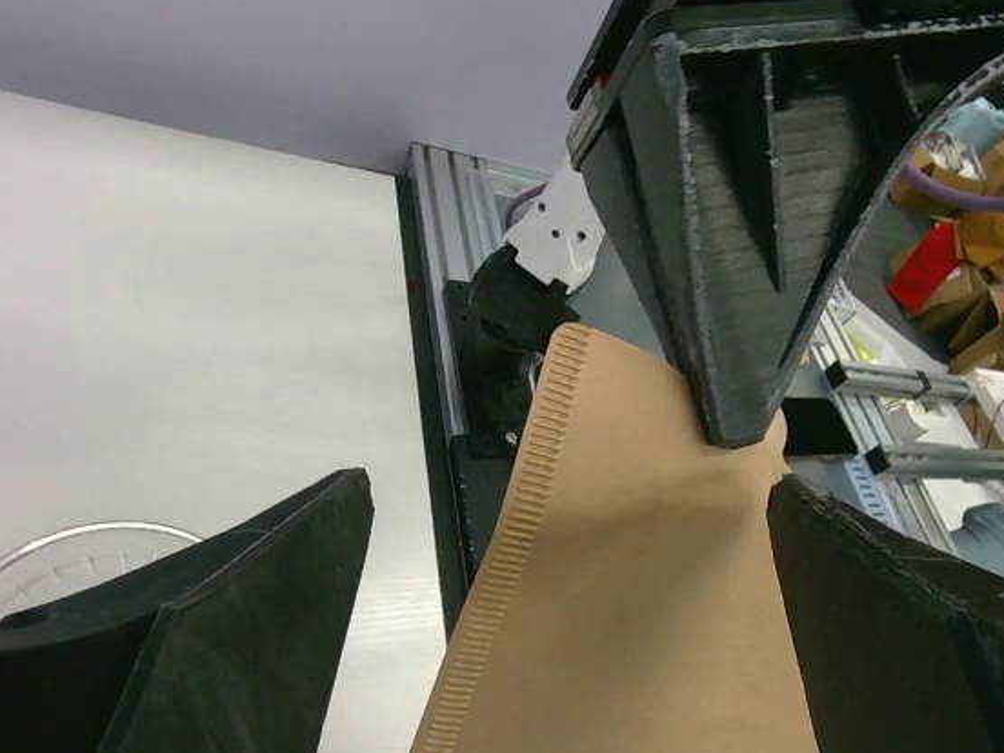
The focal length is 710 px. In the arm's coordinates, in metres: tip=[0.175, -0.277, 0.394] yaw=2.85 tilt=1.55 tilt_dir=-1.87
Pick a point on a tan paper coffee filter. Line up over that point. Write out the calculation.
Tan paper coffee filter: pixel (617, 681)
Spot straight below the gripper: (564, 492)
Gap right in the picture ≈ 0.020 m
Gap up in the picture ≈ -0.031 m
Picture right, in the arm's axes = (cos(yaw), sin(yaw)) = (cos(2.85), sin(2.85)) = (-0.958, 0.287)
Picture up, in the arm's axes = (-sin(yaw), cos(yaw)) = (-0.287, -0.958)
Move = gap right · picture right + gap up · picture up = 0.020 · (-0.958, 0.287) + (-0.031) · (-0.287, -0.958) = (-0.010, 0.035) m
Goal = tip + move = (0.175, -0.277) + (-0.010, 0.035) = (0.165, -0.242) m
Distance to move = √((-0.010)² + 0.035²) = 0.036 m
Lined up to begin with (within 0.02 m)? 0.036 ≥ 0.02, so no
